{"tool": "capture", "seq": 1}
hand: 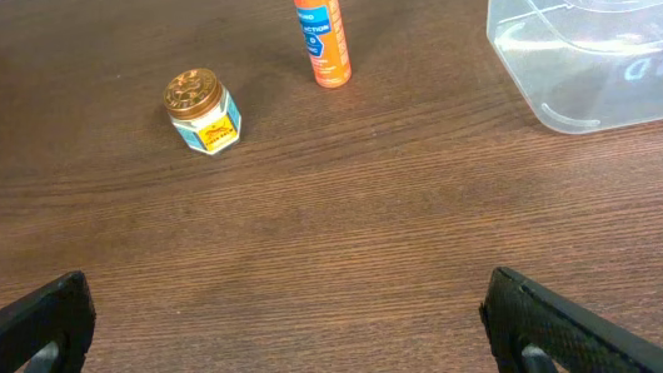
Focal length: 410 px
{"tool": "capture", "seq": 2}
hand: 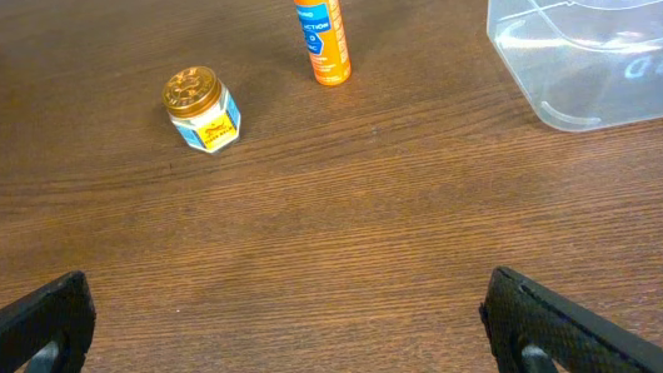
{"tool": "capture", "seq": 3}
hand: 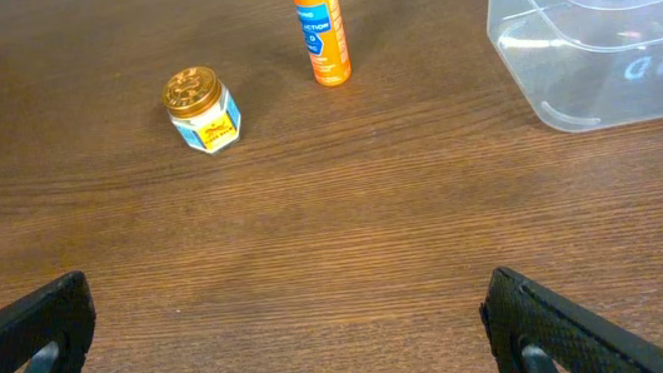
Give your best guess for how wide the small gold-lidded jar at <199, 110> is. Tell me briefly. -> About 4.3 cm, judging by the image.
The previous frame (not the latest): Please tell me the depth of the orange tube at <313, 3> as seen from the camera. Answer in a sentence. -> That's 25.3 cm.
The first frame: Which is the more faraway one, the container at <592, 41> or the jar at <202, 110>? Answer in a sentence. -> That's the jar.
